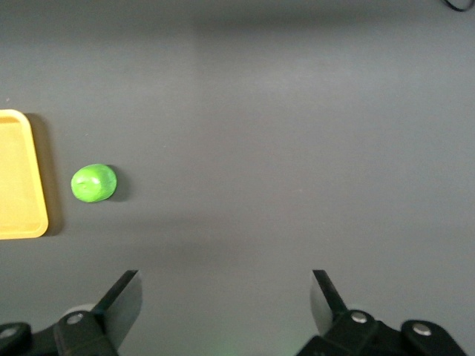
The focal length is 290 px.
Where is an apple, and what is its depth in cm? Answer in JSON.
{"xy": [94, 182], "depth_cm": 53.9}
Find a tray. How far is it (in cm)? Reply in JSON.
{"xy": [18, 178], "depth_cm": 61.0}
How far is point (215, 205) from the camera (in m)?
0.606
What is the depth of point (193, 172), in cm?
59.6
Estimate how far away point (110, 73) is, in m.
0.567
